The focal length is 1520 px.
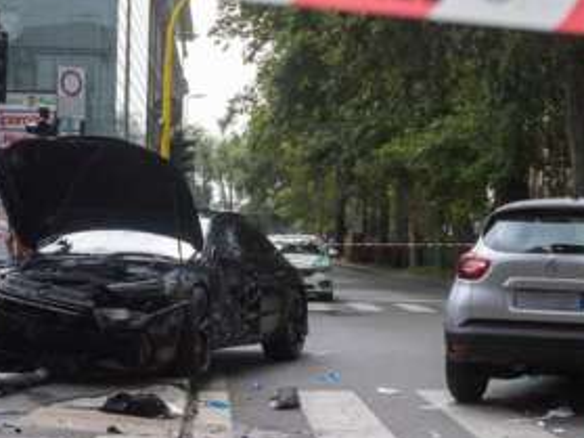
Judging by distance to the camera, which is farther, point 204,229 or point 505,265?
point 204,229

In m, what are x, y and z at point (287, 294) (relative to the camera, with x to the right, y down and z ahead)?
(-0.04, 0.77, 15.66)

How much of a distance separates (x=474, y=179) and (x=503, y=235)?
3217 cm

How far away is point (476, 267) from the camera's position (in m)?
11.4

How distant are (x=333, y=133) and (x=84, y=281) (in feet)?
120

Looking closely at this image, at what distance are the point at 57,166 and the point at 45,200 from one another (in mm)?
548

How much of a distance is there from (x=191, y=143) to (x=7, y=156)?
64.9 feet

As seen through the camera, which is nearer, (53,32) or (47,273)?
(47,273)

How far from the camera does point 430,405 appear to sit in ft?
38.6

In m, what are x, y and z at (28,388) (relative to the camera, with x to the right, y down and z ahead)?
(-1.99, 1.28, 11.56)

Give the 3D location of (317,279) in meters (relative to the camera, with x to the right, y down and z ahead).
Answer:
(0.51, 1.24, 31.04)

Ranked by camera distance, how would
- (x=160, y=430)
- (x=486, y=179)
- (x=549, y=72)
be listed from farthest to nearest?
(x=486, y=179) → (x=549, y=72) → (x=160, y=430)

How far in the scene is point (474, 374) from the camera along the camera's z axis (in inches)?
460

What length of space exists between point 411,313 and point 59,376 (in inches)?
576

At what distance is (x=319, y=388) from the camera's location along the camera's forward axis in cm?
1308

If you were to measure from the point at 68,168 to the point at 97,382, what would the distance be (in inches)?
74.7

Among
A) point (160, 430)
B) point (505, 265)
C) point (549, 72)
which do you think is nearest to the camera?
point (160, 430)

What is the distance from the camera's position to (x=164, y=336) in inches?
482

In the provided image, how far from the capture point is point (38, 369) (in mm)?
12409

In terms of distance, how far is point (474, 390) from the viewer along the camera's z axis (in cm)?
1179

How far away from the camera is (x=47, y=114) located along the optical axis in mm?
15485

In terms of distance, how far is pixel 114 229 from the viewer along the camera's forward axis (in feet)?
43.7
